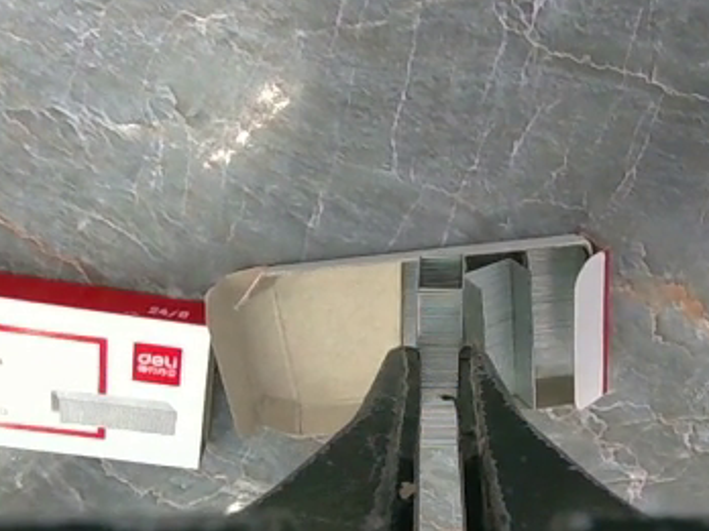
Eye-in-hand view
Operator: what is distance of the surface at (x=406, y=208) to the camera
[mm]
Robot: 166 millimetres
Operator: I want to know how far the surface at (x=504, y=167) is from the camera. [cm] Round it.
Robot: 16 centimetres
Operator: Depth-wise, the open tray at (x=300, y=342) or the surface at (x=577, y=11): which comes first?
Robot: the surface at (x=577, y=11)
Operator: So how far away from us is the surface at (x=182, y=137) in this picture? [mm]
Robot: 161 millimetres
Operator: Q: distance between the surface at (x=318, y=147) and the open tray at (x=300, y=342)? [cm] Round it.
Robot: 5 centimetres
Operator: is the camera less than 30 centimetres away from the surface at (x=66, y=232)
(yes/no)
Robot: yes
